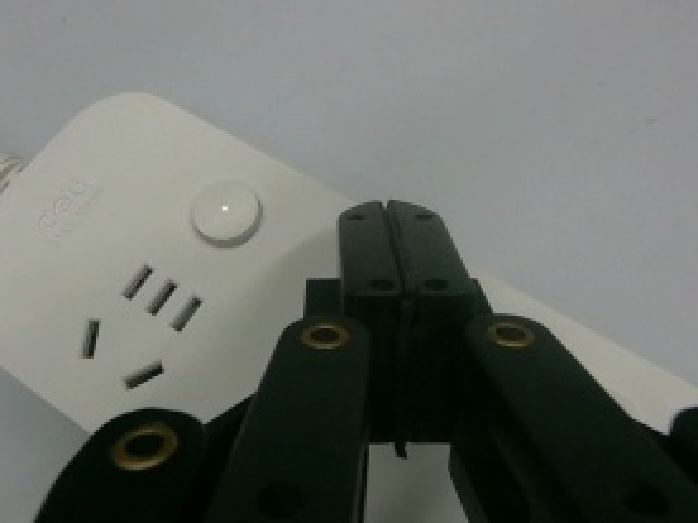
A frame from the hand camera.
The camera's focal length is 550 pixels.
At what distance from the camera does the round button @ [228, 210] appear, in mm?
117 millimeters

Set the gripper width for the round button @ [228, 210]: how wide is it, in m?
0.015 meters

